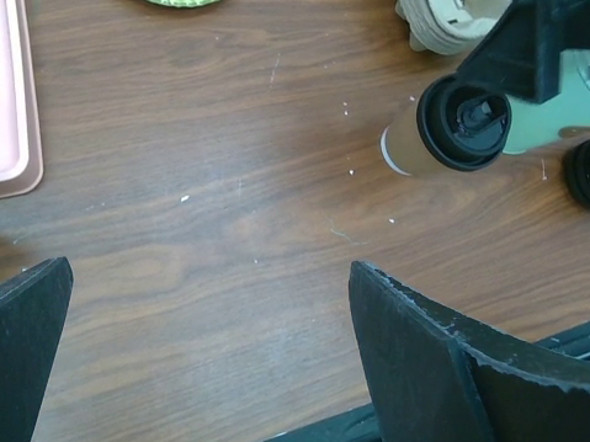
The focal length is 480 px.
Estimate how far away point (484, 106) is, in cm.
41.6
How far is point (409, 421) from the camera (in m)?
0.100
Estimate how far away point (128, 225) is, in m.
0.431
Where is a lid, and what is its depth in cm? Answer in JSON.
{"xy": [463, 120], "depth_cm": 41.1}
